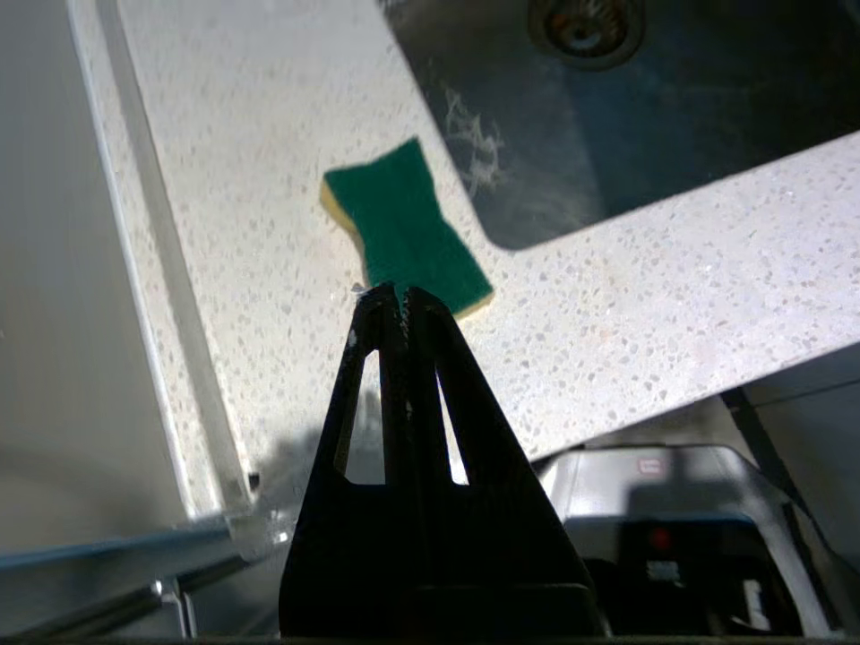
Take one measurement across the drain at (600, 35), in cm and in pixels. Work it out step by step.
Actual size: about 10.9 cm
Edges: (529, 35), (642, 35)
Size in the image = 642 - 529 = 113 px
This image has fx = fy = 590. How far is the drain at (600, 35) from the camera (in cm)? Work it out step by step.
Distance = focal length * actual size / size in the image = 590 * 10.9 / 113 = 56.9 cm
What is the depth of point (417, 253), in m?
0.28
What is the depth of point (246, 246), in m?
0.30
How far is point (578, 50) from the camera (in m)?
0.57
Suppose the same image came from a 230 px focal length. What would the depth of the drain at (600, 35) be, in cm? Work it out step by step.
Distance = focal length * actual size / size in the image = 230 * 10.9 / 113 = 22.2 cm
